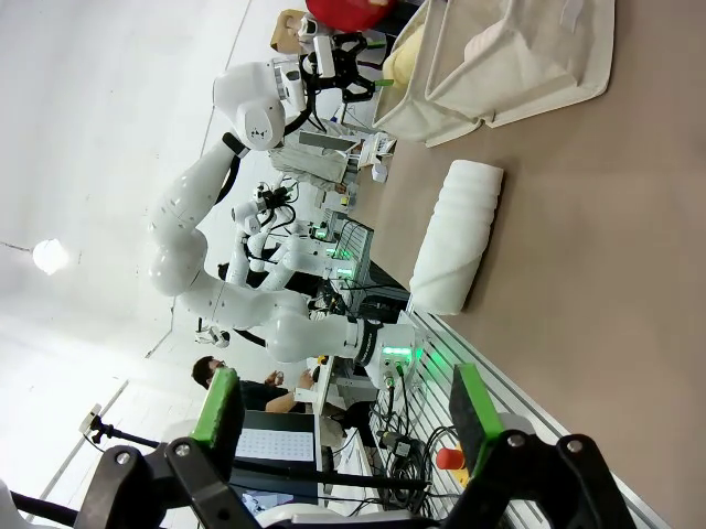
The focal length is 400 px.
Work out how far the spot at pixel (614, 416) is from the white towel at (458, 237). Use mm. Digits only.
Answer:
308
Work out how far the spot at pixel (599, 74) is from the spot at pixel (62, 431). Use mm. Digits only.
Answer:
4112
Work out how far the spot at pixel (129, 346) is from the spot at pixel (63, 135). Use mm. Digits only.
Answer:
3070
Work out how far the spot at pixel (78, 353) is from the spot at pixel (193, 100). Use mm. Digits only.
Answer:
3583
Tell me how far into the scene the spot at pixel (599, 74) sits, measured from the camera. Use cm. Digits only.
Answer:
32.0
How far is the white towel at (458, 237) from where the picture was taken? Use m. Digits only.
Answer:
0.509
